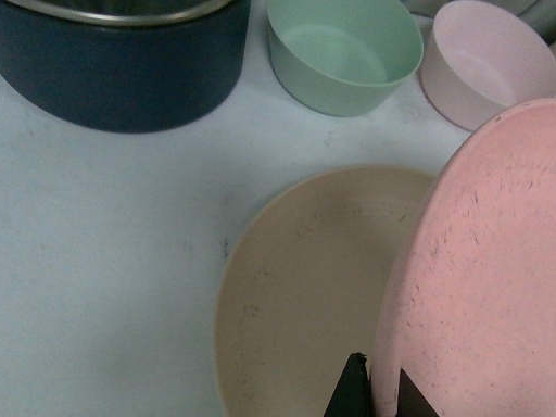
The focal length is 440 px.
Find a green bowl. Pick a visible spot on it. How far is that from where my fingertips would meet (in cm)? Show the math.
Where the fingertips would meet: at (361, 358), depth ≈ 10.2 cm
Green bowl: at (344, 53), depth ≈ 35.2 cm
Ahead = object depth - fingertip depth = 35.2 - 10.2 = 25.0 cm
Right of the fingertips ≈ 0.8 cm
Down from the fingertips ≈ -19.6 cm
Straight-line distance = √(ahead² + right² + down²) = √(25.0² + 0.8² + (-19.6)²) = 31.8 cm
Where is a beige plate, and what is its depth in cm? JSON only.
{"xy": [302, 315], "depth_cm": 24.4}
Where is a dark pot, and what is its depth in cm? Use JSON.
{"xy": [117, 64], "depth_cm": 21.6}
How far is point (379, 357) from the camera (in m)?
0.086
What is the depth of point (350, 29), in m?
0.353
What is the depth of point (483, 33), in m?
0.385
